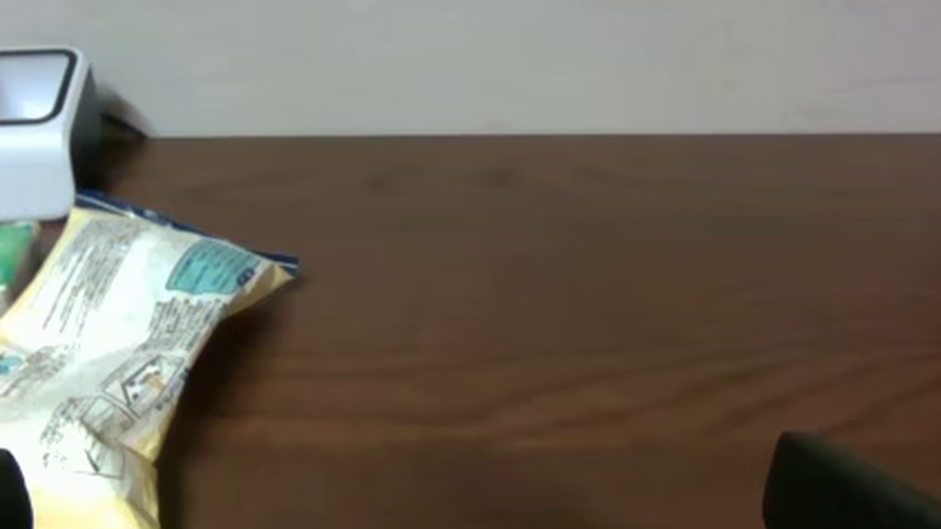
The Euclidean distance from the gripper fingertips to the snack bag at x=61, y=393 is 0.232 metres.
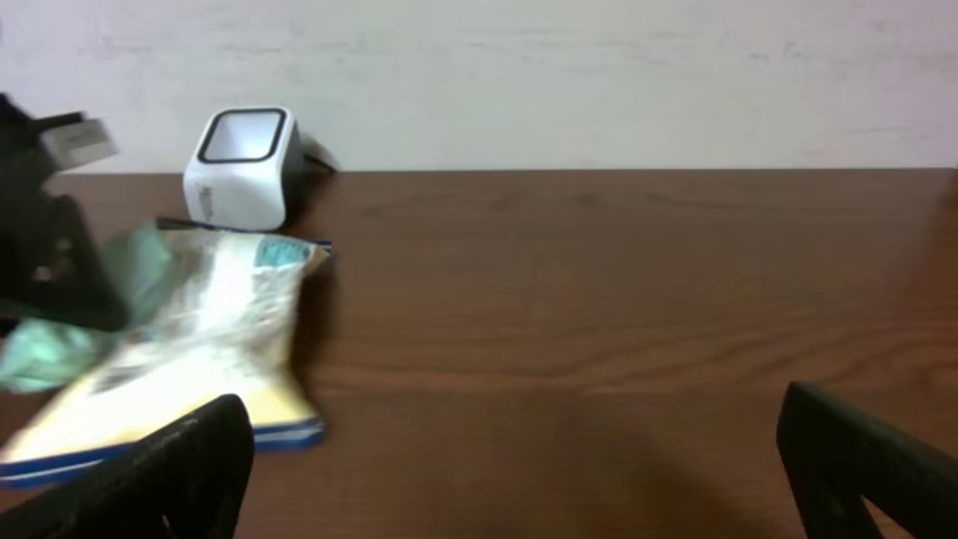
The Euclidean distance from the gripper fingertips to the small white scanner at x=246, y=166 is 0.449 metres.
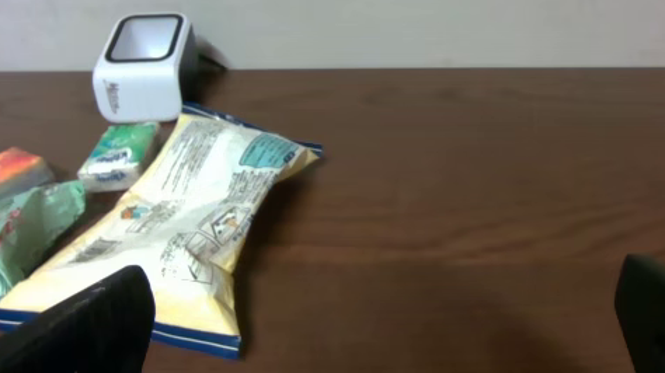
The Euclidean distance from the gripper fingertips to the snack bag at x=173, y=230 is 0.232 metres.
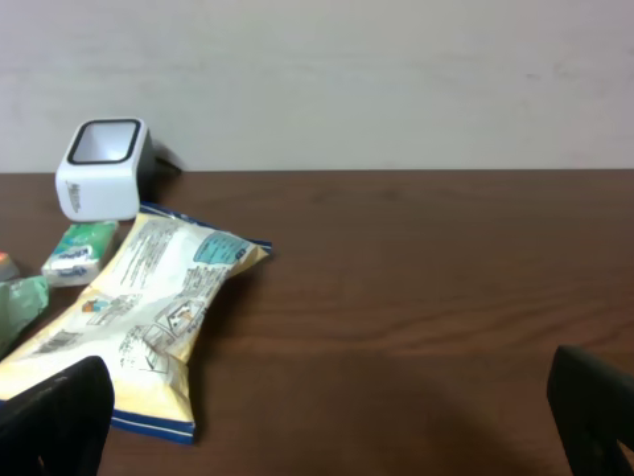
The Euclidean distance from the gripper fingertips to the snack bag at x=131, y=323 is 0.231 metres.
